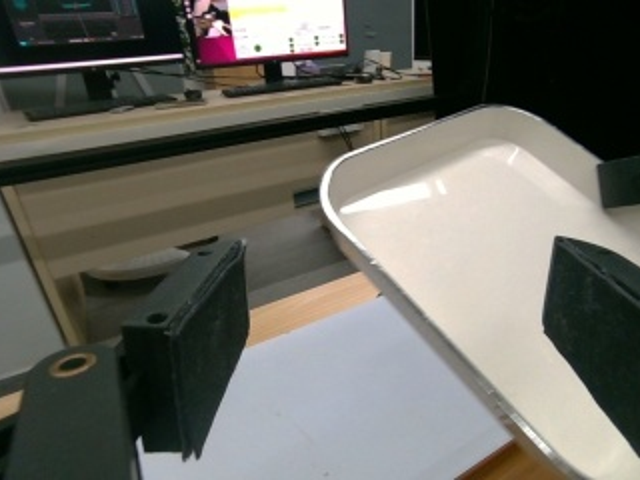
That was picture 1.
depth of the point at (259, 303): 1.647 m
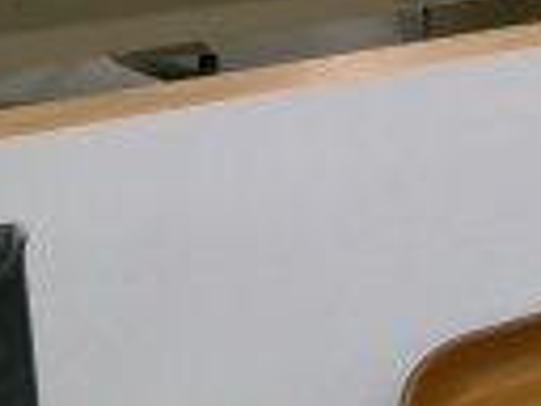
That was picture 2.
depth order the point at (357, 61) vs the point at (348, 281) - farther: the point at (357, 61)
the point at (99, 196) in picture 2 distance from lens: 0.347 m
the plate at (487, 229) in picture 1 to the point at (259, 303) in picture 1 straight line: 1.502 m
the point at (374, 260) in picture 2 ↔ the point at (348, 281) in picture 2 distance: 0.016 m
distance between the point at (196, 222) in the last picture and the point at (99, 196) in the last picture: 0.045 m
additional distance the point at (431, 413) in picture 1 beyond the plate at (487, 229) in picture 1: 0.134 m
